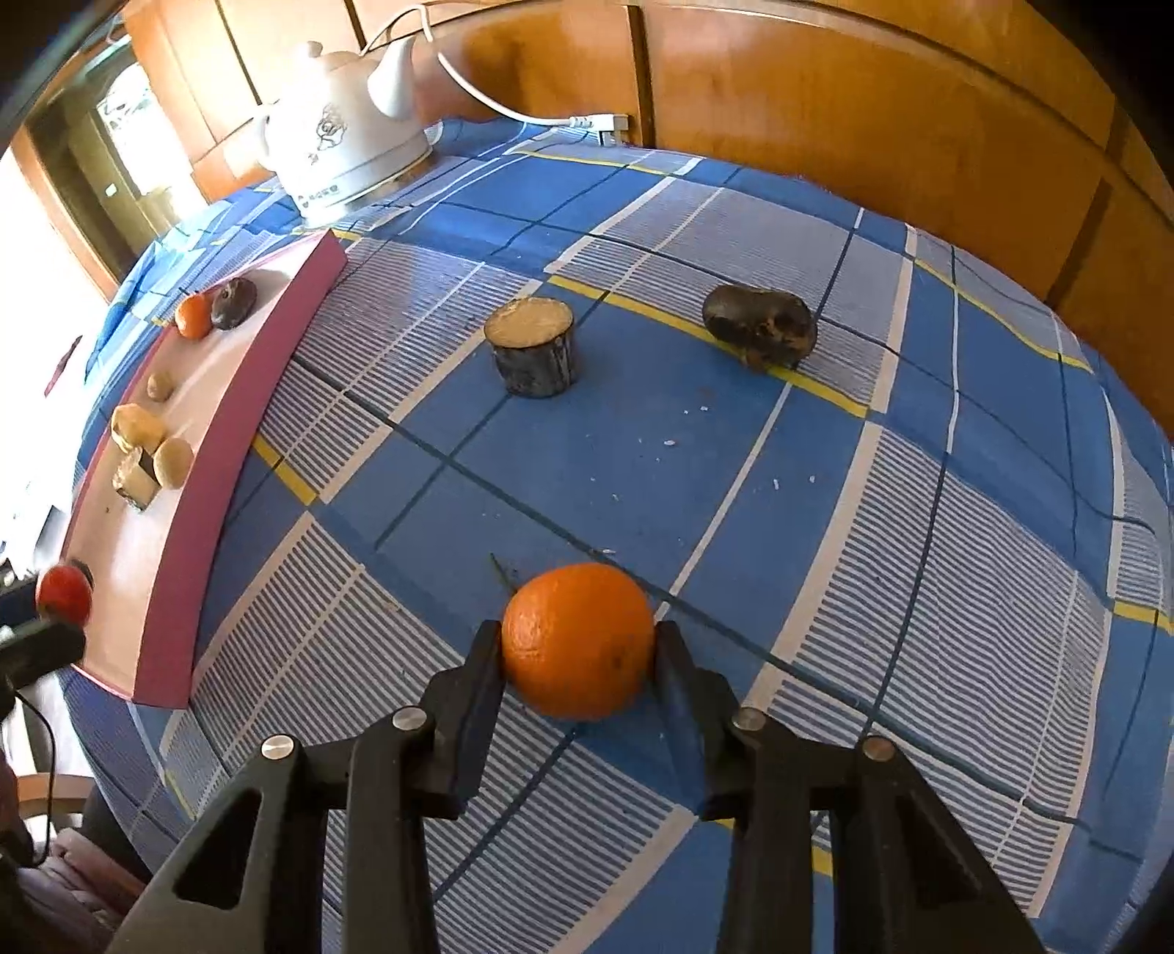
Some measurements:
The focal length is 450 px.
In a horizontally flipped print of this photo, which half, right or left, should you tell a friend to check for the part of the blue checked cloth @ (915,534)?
left
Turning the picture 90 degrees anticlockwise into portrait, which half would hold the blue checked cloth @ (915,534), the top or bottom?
top
